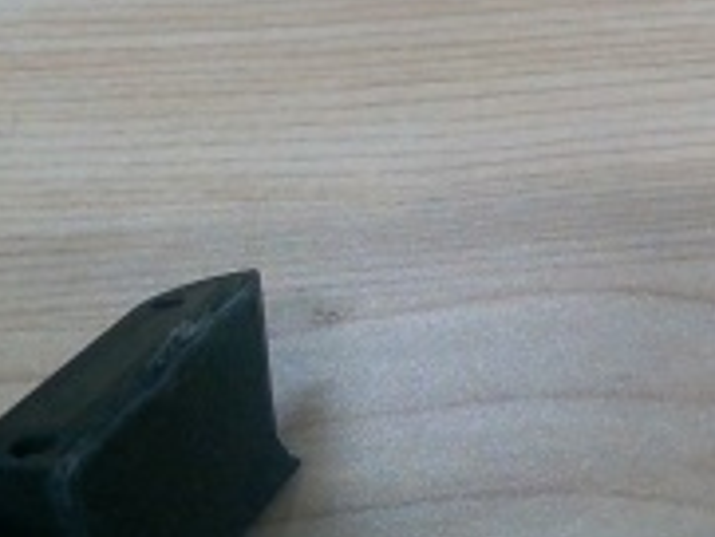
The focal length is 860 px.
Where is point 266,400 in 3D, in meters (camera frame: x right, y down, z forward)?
(-0.009, 0.013, 0.089)

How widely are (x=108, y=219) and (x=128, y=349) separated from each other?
0.174ft

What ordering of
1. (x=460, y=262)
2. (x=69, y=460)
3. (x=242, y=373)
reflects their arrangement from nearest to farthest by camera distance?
(x=69, y=460) < (x=242, y=373) < (x=460, y=262)

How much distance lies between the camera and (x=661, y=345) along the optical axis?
10.2 cm

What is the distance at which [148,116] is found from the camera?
0.439 feet

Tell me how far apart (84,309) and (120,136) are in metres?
0.027

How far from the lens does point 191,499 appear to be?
0.252ft

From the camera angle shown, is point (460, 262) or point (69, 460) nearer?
point (69, 460)

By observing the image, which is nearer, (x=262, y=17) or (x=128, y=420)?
(x=128, y=420)

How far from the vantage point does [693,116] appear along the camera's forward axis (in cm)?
11.7

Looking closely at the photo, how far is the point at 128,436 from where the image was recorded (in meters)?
0.069

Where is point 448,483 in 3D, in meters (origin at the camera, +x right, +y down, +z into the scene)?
(0.011, 0.025, 0.099)

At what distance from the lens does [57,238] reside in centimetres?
12.6

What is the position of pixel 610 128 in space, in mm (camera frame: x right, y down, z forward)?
(36, -20, 119)

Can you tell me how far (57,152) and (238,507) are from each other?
0.229ft

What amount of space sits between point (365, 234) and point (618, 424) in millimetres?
42

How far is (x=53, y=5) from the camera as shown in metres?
0.148

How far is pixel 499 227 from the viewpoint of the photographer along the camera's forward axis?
11.4cm

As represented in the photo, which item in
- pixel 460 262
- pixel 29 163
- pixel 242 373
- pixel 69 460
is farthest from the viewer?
pixel 29 163

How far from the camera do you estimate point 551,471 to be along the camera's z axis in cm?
9.8

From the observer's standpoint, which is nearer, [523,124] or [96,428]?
[96,428]

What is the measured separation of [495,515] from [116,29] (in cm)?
9.5
